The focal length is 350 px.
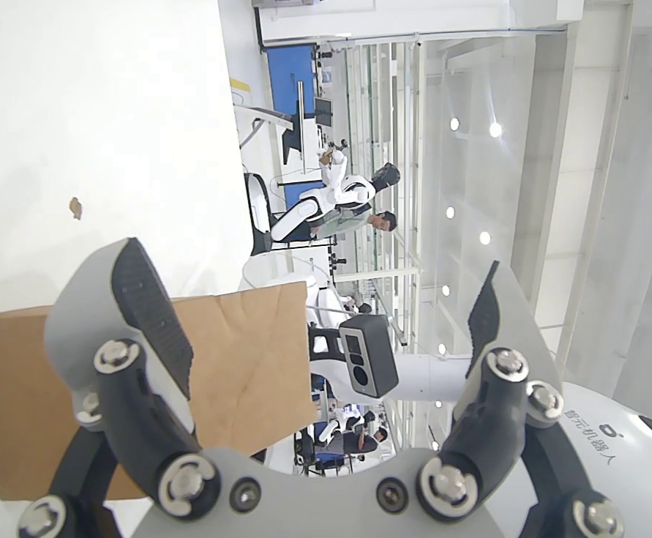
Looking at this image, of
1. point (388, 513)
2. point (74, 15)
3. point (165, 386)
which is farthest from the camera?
point (74, 15)

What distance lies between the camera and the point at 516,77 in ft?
15.421

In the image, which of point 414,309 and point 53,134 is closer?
point 53,134

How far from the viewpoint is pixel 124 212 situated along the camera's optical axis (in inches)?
10.45

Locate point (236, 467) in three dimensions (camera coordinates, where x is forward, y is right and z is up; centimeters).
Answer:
(6.3, -1.6, -3.5)

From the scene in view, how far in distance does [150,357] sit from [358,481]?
0.053 m

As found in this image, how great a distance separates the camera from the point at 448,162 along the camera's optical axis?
6.398 metres

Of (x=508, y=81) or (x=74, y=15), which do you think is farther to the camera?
(x=508, y=81)

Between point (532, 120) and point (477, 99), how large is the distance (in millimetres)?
1048

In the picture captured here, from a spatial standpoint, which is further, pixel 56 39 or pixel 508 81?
pixel 508 81

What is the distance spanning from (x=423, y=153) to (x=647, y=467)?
269.26 inches

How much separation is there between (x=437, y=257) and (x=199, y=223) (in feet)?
22.828

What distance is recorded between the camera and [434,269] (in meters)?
7.030

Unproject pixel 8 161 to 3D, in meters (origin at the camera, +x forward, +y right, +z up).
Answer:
(0.159, -0.156, 0.052)

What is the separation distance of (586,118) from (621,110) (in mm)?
391

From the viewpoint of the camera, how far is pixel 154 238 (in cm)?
31.4

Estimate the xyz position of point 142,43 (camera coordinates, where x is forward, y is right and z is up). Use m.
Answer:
(0.308, -0.174, 0.213)

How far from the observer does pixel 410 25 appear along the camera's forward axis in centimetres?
446.9

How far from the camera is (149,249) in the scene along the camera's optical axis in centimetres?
30.3

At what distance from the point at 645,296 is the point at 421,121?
4.315m

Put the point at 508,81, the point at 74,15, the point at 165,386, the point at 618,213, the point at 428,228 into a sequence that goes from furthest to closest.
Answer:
the point at 428,228 → the point at 508,81 → the point at 618,213 → the point at 74,15 → the point at 165,386

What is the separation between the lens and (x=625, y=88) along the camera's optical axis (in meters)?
3.799

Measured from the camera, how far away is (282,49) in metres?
4.827
